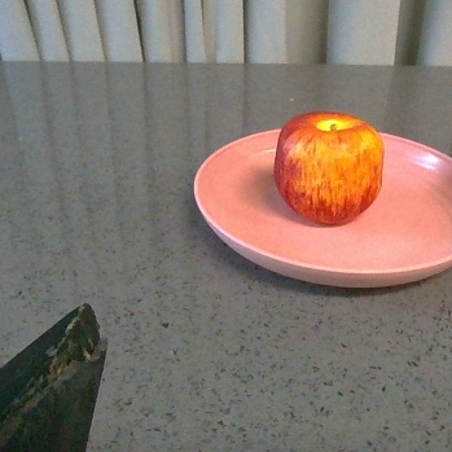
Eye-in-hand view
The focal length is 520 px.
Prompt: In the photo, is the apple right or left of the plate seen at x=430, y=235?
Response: left

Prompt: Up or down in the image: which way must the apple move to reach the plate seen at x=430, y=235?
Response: down

